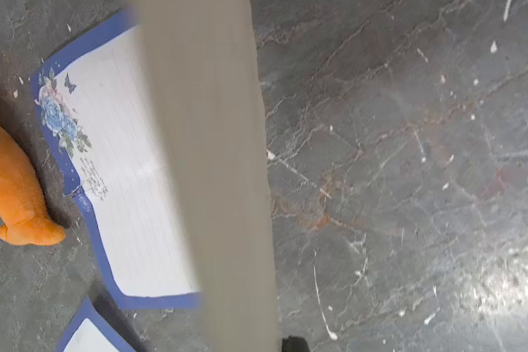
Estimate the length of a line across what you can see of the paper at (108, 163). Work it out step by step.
True span ≈ 17.2 cm
Edges: (78, 37), (143, 307)
Span in the image = √((143 − 78)² + (307 − 37)²) = 278 px
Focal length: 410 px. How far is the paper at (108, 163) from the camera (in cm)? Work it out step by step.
Depth = focal length × true span / span in the image = 410 × 17.2 / 278 = 25.4 cm
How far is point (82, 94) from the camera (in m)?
0.254
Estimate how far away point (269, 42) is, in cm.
18.7
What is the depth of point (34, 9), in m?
0.263
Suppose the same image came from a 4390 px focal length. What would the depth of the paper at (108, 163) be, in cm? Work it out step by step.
Depth = focal length × true span / span in the image = 4390 × 17.2 / 278 = 271.6 cm
